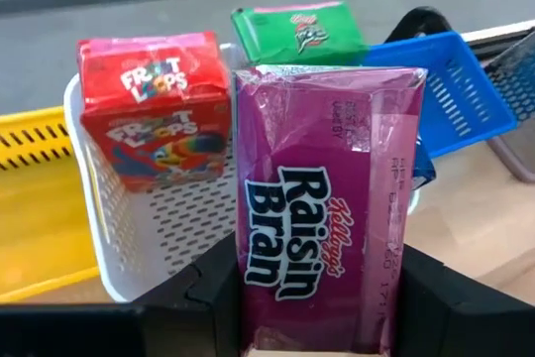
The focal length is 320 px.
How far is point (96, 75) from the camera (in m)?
0.15
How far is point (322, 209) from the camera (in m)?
0.07
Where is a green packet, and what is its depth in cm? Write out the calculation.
Pixel: (298, 32)
Edges: (238, 33), (361, 33)
Size in pixels = 361 - 238 = 123 px
Physical size: about 7.2 cm
Distance = focal length * physical size / size in pixels = 320 * 7.2 / 123 = 18.7 cm
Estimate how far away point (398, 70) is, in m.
0.07
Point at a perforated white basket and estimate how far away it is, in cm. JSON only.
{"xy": [165, 223], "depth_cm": 24.9}
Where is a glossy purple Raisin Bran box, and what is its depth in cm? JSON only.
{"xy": [327, 188], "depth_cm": 6.8}
